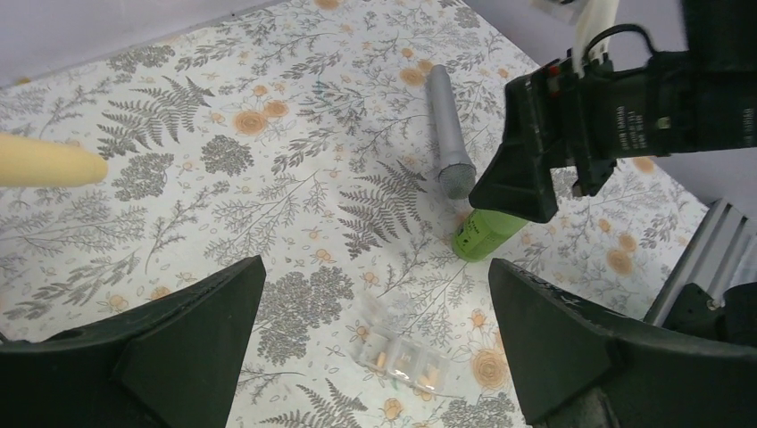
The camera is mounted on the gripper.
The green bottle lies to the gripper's right.
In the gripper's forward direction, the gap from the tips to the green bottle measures 0.169 metres.
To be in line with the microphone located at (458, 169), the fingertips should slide 0.099 metres right.
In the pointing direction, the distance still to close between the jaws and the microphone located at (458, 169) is 0.273 metres.
